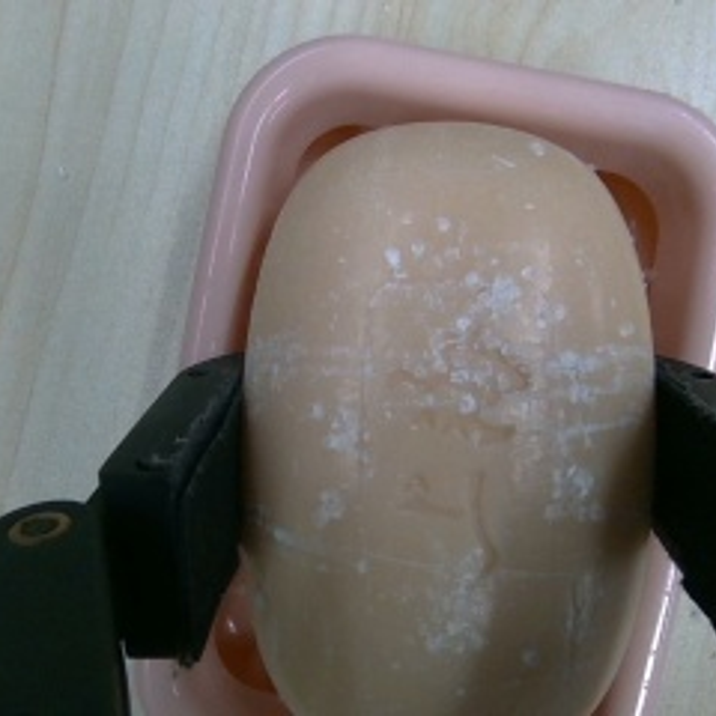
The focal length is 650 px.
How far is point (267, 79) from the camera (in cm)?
10.6
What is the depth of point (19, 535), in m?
0.064
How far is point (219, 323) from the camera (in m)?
0.096
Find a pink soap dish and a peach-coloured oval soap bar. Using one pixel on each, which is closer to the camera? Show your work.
Pink soap dish: at (347, 85), depth: about 10.6 cm
Peach-coloured oval soap bar: at (448, 368), depth: about 7.5 cm
Compare the depths: 7.5 < 10.6
Closer to the camera: peach-coloured oval soap bar
